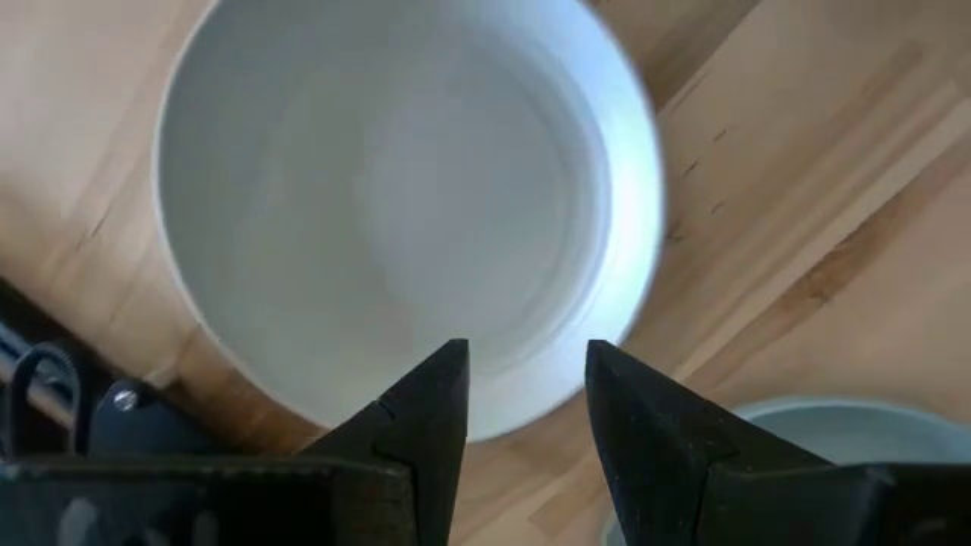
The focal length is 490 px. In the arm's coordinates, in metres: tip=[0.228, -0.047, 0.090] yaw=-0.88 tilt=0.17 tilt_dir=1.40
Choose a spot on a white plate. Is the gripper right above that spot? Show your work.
White plate: pixel (393, 197)
Going straight down, the gripper lands at: (540, 270)
Gap right in the picture ≈ -0.062 m
Gap up in the picture ≈ 0.030 m
Picture right, in the arm's axes = (cos(yaw), sin(yaw)) = (cos(-0.88), sin(-0.88)) = (0.637, -0.771)
Picture up, in the arm's axes = (-sin(yaw), cos(yaw)) = (0.771, 0.637)
Move = gap right * picture right + gap up * picture up = -0.062 * (0.637, -0.771) + 0.030 * (0.771, 0.637) = (-0.016, 0.067) m
New position = tip + move = (0.228, -0.047) + (-0.016, 0.067) = (0.212, 0.020) m
Length of the move = sqrt((-0.016)^2 + 0.067^2) = 0.069 m
Lined up (within 0.02 m)? 0.069 >= 0.02, so no
